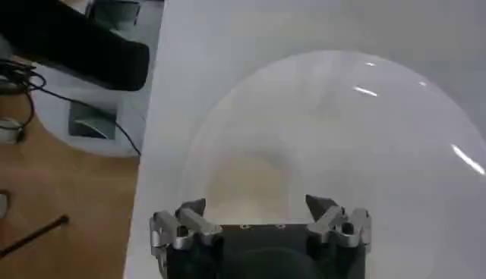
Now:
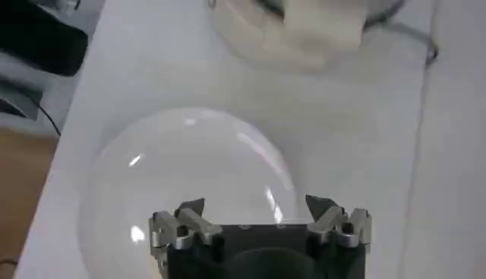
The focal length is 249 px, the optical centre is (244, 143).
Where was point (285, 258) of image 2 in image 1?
on the gripper
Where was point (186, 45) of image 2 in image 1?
out of view
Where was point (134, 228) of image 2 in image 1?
hidden
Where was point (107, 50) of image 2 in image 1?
[183, 11]
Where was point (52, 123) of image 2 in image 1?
[129, 140]
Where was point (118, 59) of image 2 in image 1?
[198, 19]
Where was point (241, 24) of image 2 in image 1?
out of view
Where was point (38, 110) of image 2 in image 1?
[115, 128]
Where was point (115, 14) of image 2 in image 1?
out of view
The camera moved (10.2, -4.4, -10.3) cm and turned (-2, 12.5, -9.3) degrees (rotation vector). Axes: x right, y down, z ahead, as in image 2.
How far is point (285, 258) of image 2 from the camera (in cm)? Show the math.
Match in image 1: it moves with the camera, so can't triangulate
Depth ≈ 10.4 cm
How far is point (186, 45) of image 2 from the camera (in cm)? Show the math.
Match in image 1: out of view, so can't triangulate
Depth ≈ 40.3 cm
